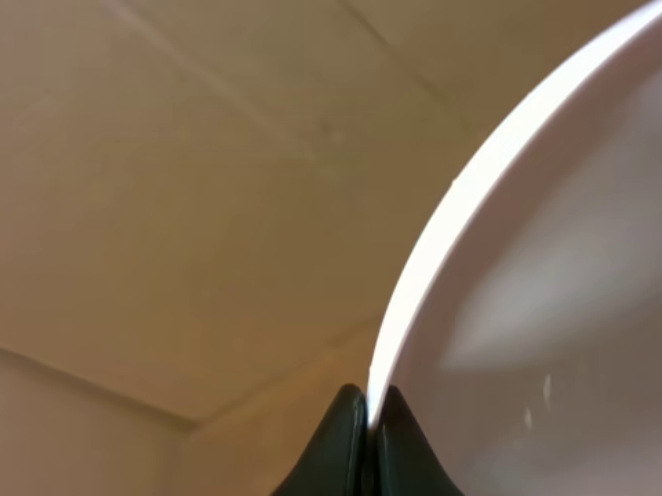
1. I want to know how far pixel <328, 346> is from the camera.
approx. 70.7 centimetres
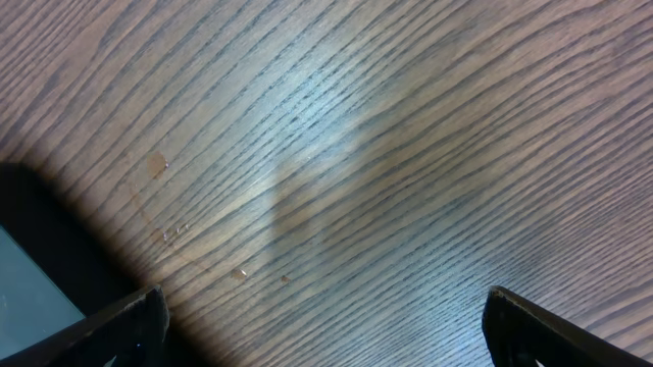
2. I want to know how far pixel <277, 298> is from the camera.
approx. 19.3 centimetres
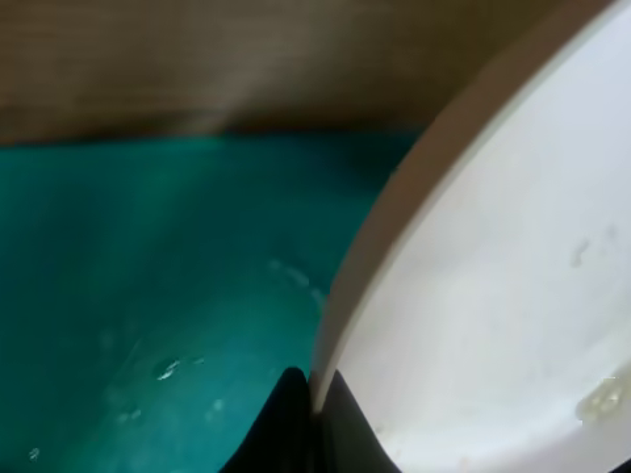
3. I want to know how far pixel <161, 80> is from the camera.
approx. 21.1 centimetres
